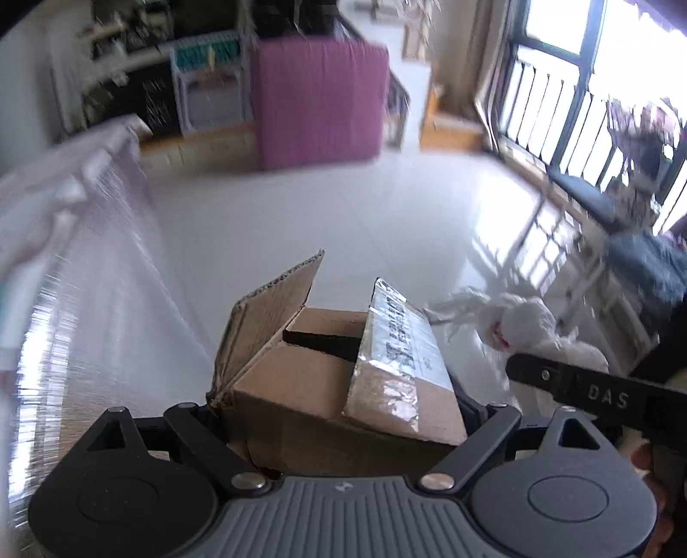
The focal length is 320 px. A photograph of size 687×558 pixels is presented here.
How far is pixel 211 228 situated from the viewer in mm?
1338

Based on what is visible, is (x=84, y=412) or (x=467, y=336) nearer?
(x=84, y=412)

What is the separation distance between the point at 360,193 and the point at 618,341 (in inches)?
60.28

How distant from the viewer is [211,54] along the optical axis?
118.6 cm

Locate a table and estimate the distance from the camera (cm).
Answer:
(86, 301), 17.5 cm

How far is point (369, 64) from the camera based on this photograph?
4.504ft

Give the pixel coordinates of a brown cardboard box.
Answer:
[301, 386]

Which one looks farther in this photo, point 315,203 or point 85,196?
point 315,203

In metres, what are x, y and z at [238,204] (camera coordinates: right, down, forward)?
(-0.522, -0.533, 1.473)

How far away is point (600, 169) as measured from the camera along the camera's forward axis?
1.47m

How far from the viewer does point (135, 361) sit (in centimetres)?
24.2

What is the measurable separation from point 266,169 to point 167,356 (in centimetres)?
159.9

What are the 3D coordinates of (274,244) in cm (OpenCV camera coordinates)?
(-29.0, -27.6, 129.2)

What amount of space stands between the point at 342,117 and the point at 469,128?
1.16 m

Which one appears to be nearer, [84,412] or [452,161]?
[84,412]

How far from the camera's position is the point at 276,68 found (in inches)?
48.77

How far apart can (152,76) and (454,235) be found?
6.233 feet

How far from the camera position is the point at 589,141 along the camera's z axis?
4.822ft

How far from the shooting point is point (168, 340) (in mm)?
342
